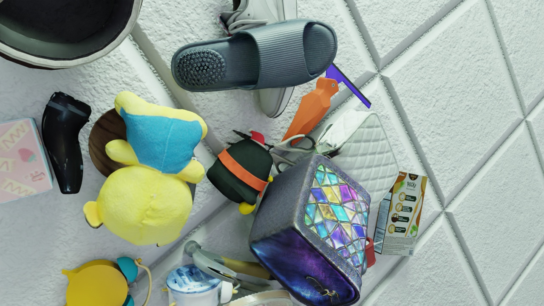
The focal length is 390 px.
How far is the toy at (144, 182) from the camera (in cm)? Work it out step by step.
Opposite edges: (168, 106), (128, 241)
Real span parallel to the image plane ≈ 20.0 cm
Span in the image = √((168 - 128)² + (241 - 106)²) = 141 px
Depth = focal length · real span / span in the image = 390 · 20.0 / 141 = 55.3 cm
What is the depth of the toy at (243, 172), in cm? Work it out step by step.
Opposite edges: (263, 135), (224, 195)
Real span parallel to the image plane ≈ 12.0 cm
Span in the image = √((263 - 224)² + (195 - 135)²) = 72 px
Depth = focal length · real span / span in the image = 390 · 12.0 / 72 = 65.0 cm
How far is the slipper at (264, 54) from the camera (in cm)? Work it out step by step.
Opposite edges: (172, 75), (337, 43)
Real span parallel to the image plane ≈ 25.3 cm
Span in the image = √((337 - 172)² + (75 - 43)²) = 168 px
Depth = focal length · real span / span in the image = 390 · 25.3 / 168 = 58.7 cm
